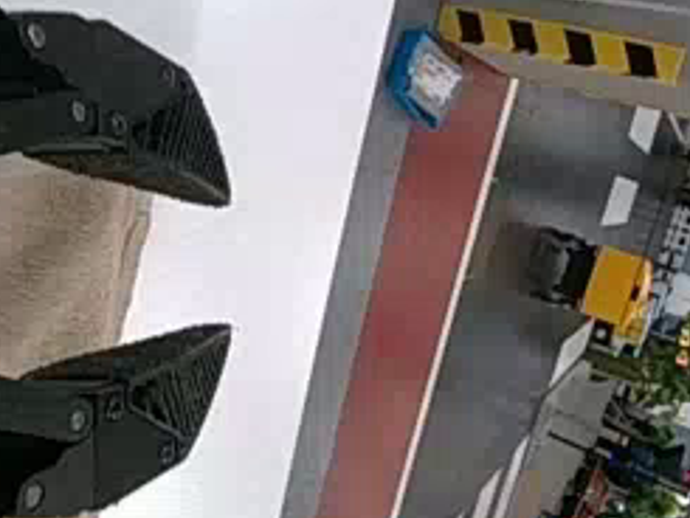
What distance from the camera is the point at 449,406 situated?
11.756 ft

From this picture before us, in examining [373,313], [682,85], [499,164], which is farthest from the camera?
[499,164]

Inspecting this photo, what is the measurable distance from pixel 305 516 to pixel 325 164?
2266 mm

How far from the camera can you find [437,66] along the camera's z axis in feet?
6.19

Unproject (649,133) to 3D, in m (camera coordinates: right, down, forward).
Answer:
(3.704, -1.539, 6.982)

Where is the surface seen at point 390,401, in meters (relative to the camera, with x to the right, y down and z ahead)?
(0.209, 0.641, 2.746)

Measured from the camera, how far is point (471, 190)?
2777 mm

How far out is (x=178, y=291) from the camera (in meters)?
0.33

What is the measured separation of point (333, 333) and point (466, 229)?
105.8 centimetres

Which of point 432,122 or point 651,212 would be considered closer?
point 432,122

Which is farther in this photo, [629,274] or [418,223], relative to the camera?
[629,274]

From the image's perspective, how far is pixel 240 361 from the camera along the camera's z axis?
391mm

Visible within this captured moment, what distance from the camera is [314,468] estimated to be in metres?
2.32

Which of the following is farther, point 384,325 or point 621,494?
point 621,494

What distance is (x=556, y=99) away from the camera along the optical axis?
3.48 metres

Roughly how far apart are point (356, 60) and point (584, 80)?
78.90 inches

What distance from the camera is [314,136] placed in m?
0.37

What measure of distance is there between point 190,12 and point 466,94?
226.4 centimetres

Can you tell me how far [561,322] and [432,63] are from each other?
4689 mm

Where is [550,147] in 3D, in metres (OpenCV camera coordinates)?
(1.284, -0.697, 3.673)

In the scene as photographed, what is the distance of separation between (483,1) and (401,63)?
358 mm

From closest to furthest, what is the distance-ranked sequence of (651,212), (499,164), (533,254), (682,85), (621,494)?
(682,85) < (499,164) < (533,254) < (651,212) < (621,494)

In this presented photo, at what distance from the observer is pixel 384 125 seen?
1.97m
